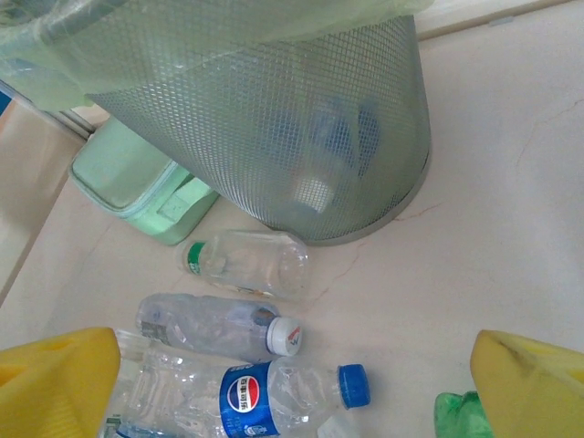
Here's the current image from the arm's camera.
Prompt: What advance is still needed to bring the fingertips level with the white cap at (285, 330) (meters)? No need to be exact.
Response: 0.16 m.

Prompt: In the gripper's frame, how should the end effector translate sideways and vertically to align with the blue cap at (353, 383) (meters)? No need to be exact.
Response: 0.04 m to the right, then 0.16 m down.

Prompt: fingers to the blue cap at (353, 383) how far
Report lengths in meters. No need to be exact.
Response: 0.20 m.

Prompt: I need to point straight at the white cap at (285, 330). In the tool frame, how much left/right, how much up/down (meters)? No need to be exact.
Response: 0.01 m to the left, then 0.15 m down.

